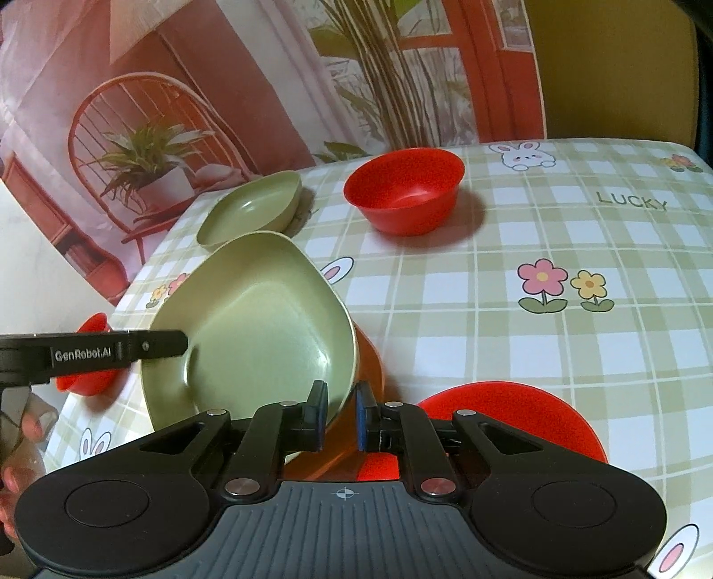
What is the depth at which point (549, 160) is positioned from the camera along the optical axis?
31.5cm

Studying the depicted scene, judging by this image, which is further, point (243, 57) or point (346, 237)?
point (243, 57)

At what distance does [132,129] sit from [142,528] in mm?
684

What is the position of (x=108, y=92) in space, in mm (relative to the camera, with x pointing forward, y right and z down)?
(391, -422, -396)

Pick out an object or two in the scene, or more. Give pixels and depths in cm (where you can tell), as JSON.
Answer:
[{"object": "green square plate", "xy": [259, 325], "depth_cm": 19.3}, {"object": "orange plate", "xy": [370, 370]}]

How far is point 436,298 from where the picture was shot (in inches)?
9.90

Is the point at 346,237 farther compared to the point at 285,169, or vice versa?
the point at 285,169

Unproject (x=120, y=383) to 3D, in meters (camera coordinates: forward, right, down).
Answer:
(0.325, -0.262, 0.086)

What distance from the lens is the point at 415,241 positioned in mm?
300

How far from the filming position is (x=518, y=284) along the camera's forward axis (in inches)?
9.06

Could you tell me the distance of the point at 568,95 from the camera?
1.027 feet

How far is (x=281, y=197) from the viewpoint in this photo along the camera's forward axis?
1.423 ft

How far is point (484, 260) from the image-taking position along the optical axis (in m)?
0.257

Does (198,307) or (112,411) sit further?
(112,411)

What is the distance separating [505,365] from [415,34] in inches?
16.46

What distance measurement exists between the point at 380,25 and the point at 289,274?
383mm

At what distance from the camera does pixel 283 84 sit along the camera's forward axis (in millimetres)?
417
